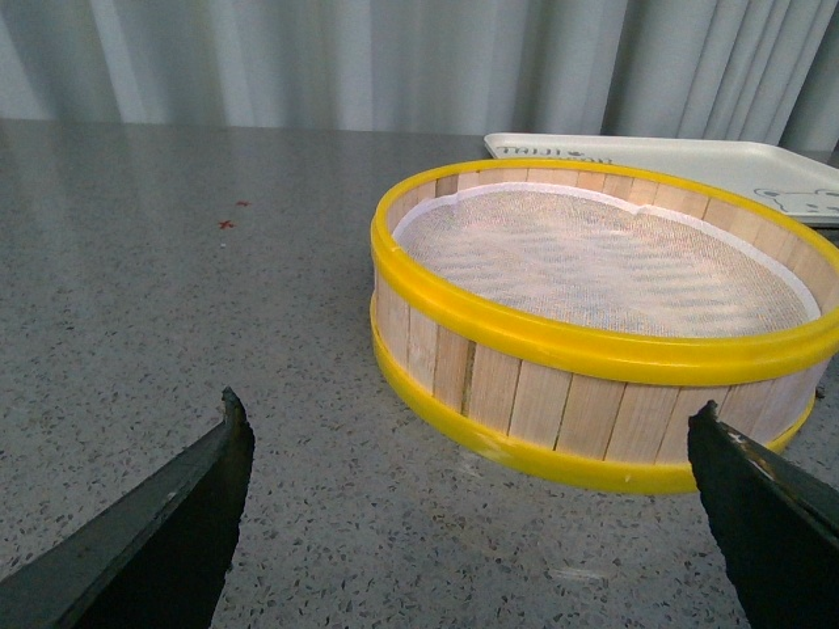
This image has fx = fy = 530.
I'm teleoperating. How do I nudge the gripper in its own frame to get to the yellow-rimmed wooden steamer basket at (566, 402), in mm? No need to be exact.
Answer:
right 42 mm, down 45 mm and forward 65 mm
